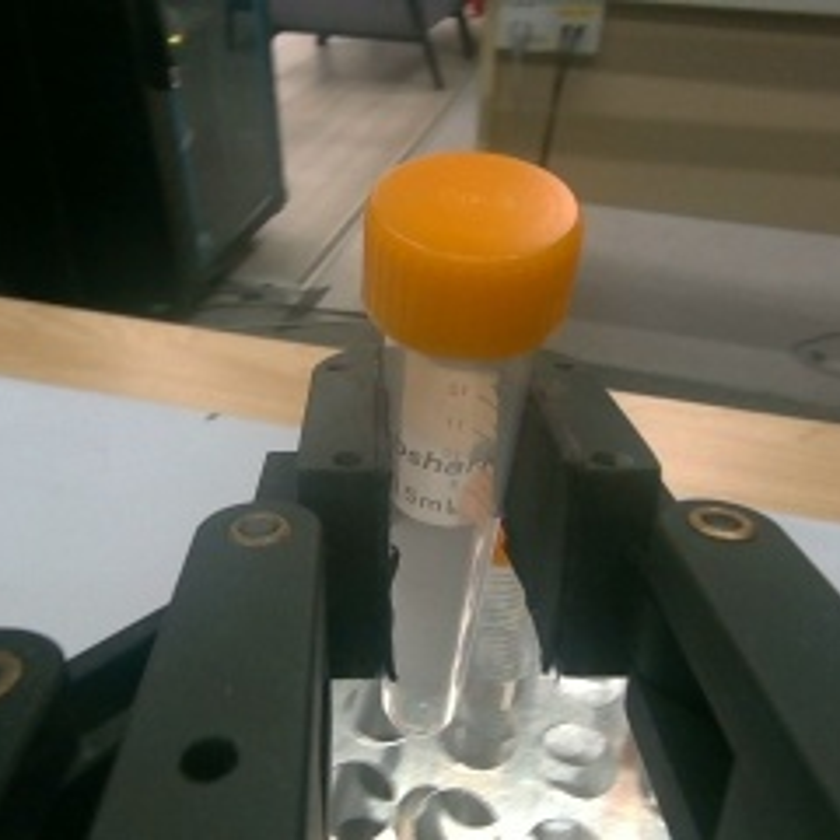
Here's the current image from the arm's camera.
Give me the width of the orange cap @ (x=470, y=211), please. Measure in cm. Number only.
1.7
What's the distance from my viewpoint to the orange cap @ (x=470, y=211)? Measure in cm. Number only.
6.2
